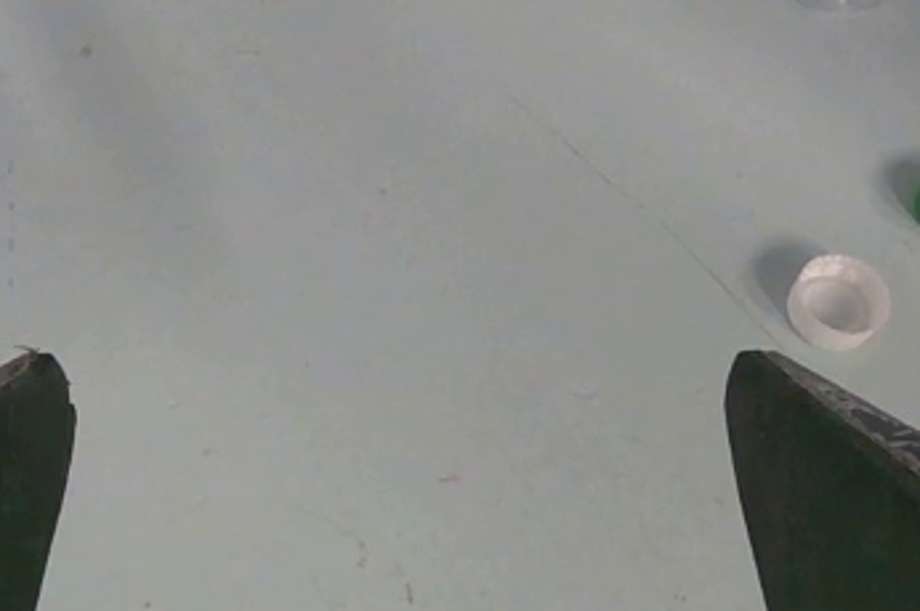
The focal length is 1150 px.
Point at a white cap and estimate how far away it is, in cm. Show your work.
Pixel: (841, 296)
Edge pixels: (788, 302), (889, 302)
Span in the image = 889 − 788 = 101 px
Physical span ≈ 3.5 cm
Distance from the camera = focal length × physical span / span in the image = 1150 × 3.5 / 101 = 39.9 cm
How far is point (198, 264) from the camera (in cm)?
38.8
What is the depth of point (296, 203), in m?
0.403
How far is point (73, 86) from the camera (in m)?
0.423
